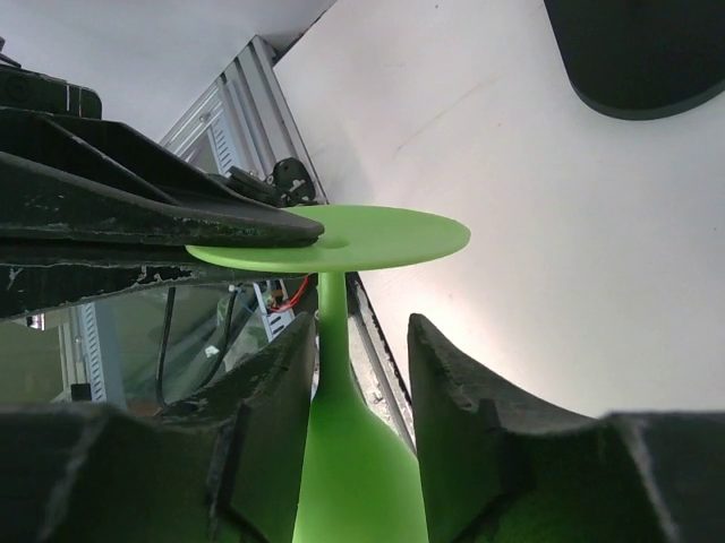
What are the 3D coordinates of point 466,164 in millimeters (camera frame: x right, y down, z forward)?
(88, -94, 388)

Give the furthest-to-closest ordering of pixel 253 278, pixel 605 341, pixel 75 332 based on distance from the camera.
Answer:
1. pixel 75 332
2. pixel 605 341
3. pixel 253 278

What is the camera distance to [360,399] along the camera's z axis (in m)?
0.137

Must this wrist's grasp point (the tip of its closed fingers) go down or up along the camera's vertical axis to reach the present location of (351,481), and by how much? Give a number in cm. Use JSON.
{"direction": "down", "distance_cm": 4.4}

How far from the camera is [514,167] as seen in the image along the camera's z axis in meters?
0.363

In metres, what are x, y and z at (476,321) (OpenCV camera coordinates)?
(0.090, 0.041, 0.361)

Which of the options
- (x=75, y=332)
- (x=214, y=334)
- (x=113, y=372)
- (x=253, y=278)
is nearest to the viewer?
(x=253, y=278)

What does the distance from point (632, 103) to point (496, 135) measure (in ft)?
0.336

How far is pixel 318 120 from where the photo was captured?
1.628 ft

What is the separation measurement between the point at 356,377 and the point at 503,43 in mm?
329

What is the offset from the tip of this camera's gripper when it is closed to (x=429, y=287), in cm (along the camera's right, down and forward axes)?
(5.8, -0.2, 23.9)

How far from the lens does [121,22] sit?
517 millimetres

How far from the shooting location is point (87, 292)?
9.8 cm

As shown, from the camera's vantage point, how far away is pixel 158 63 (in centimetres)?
57.6

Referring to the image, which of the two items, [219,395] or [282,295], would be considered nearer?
[219,395]

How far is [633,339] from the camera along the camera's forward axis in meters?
0.298

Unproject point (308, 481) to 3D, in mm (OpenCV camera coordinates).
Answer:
(-17, 61, 128)

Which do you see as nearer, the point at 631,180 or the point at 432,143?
the point at 631,180

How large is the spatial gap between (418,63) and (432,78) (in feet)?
0.086

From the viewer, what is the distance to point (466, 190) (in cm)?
38.4

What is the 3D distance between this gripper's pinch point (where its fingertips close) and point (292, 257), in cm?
4.8

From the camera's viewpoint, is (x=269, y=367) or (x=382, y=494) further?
(x=382, y=494)

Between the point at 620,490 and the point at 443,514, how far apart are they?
60 mm

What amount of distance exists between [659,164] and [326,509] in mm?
316

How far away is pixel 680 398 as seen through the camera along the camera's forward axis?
0.917ft

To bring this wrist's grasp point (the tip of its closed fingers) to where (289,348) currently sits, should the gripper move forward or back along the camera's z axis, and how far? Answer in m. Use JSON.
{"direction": "back", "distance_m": 0.041}

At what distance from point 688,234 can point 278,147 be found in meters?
0.411
